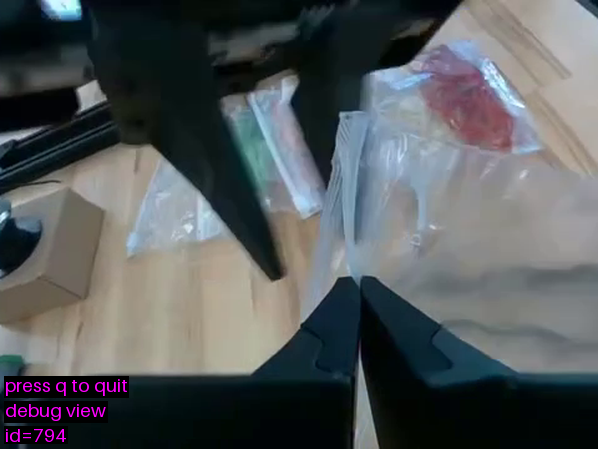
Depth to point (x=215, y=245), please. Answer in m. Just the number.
0.371

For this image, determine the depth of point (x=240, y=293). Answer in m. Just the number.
0.332

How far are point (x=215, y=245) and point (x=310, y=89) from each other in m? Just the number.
0.244

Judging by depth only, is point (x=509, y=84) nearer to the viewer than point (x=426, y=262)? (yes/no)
No

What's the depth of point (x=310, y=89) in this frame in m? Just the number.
0.152

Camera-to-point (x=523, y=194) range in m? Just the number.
0.284

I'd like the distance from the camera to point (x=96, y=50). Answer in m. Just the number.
0.111

